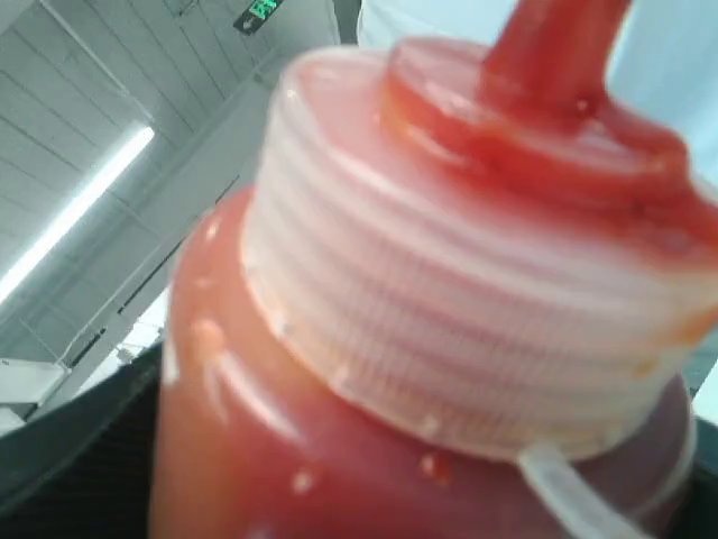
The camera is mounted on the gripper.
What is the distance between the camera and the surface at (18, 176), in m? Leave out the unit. 3.040
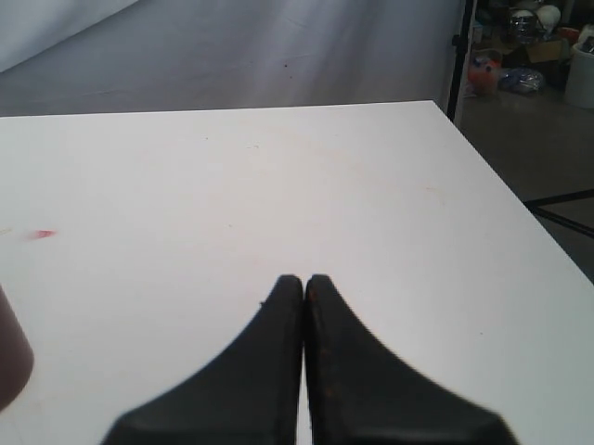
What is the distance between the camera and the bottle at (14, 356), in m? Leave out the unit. 0.317
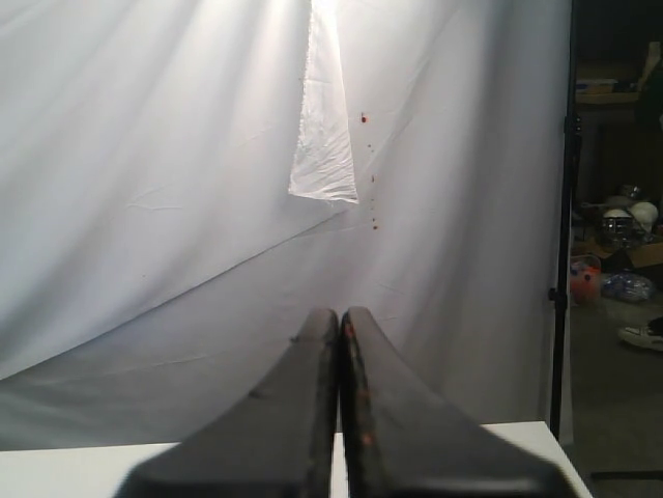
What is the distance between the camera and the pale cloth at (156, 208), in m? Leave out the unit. 1.187
